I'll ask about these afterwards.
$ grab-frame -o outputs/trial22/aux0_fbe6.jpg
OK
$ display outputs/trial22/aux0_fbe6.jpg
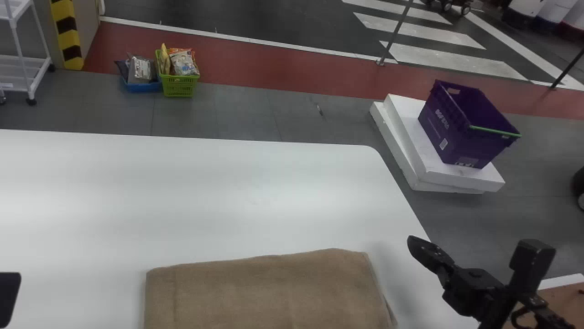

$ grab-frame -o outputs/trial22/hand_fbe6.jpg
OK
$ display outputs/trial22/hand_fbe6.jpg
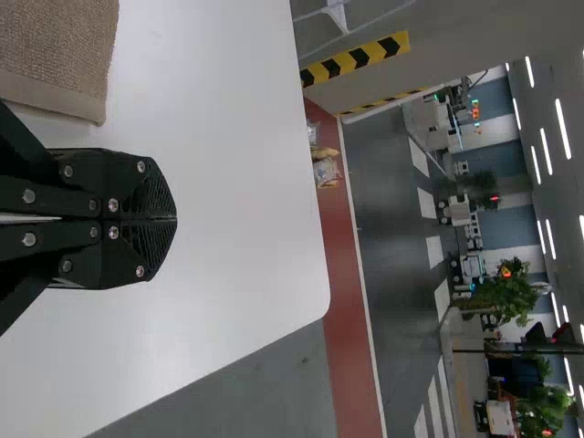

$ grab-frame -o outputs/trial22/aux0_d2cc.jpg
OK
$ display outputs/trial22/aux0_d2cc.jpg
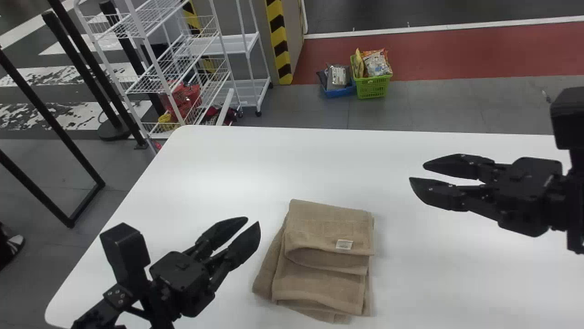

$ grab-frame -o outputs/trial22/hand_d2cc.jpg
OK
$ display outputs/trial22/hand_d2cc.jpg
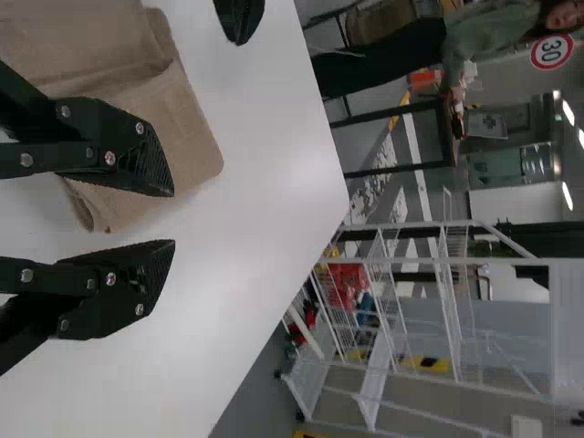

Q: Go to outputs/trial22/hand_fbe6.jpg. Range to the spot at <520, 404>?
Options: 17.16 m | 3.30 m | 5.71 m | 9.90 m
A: 9.90 m
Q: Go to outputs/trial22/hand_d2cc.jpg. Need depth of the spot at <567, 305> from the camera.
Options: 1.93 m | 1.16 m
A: 1.16 m
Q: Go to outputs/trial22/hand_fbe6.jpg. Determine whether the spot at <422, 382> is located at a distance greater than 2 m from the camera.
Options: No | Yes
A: Yes
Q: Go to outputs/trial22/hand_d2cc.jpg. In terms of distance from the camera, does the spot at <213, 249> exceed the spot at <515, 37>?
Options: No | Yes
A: No
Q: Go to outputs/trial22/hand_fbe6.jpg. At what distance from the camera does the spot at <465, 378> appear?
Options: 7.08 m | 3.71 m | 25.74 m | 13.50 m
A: 7.08 m
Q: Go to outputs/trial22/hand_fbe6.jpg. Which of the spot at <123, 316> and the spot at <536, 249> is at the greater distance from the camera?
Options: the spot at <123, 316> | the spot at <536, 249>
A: the spot at <536, 249>
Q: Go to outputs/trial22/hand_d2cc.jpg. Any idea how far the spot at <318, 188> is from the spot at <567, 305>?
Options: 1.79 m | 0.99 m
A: 0.99 m
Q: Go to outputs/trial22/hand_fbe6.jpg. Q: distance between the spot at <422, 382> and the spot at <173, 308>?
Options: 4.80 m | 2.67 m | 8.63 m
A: 4.80 m
